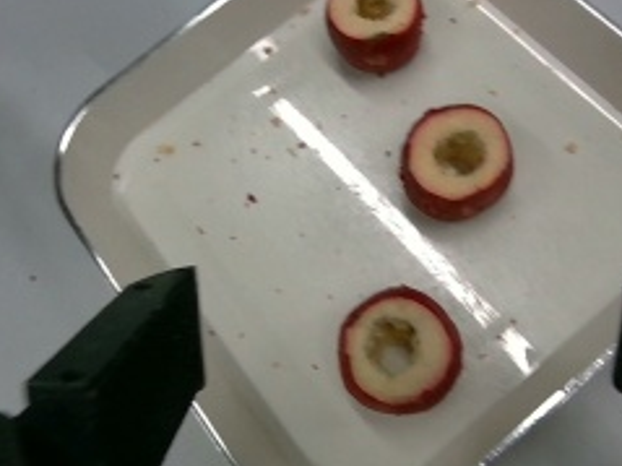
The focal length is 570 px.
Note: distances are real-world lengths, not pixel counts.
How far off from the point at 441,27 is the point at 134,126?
0.10 metres

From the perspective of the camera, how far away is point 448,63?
0.17 meters

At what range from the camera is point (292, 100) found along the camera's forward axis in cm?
18.2

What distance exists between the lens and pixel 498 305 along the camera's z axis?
5.82 inches

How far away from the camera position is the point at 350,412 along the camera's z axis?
5.79 inches

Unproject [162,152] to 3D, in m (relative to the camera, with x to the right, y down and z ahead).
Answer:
(-0.047, -0.026, 0.186)

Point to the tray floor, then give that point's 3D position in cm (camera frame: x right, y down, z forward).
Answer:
[238,191], at (-2.2, -1.3, 17.6)

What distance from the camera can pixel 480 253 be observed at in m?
0.15

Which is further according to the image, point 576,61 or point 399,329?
point 576,61

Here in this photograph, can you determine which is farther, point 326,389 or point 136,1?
point 136,1

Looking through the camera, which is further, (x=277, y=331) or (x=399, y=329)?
(x=277, y=331)

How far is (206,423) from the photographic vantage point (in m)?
0.14

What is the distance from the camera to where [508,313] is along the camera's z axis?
14.7cm

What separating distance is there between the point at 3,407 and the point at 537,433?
0.15 m

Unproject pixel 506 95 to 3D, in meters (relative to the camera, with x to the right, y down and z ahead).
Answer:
(0.059, -0.041, 0.167)

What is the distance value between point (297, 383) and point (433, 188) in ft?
0.21

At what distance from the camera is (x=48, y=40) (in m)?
0.22

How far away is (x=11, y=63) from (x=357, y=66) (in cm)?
13.0
